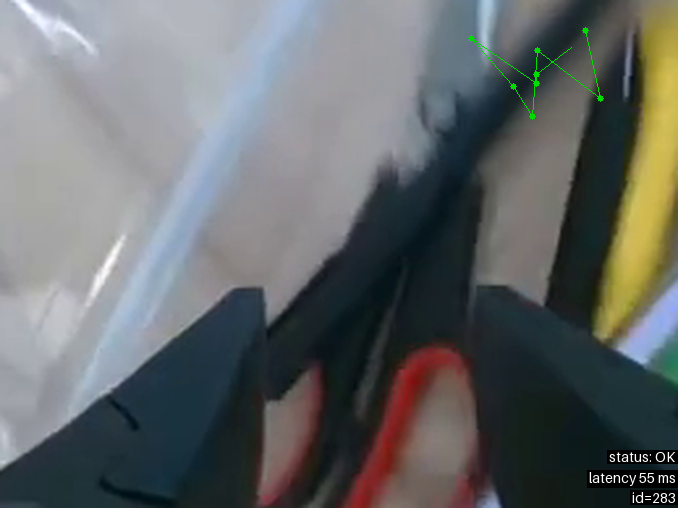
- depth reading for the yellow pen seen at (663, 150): 175 mm
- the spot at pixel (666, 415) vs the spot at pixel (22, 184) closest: the spot at pixel (666, 415)
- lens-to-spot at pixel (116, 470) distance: 62 mm
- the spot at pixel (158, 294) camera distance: 233 mm
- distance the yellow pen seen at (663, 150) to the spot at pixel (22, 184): 185 mm
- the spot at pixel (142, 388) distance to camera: 75 mm
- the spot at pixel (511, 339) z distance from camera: 92 mm
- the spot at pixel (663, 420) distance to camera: 73 mm
